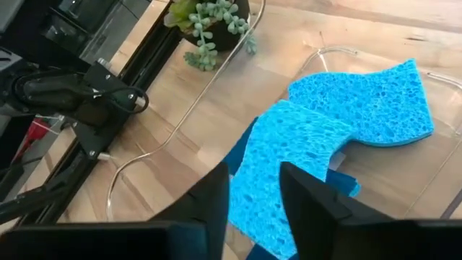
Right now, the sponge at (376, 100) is 13.4 centimetres from the gripper tips.
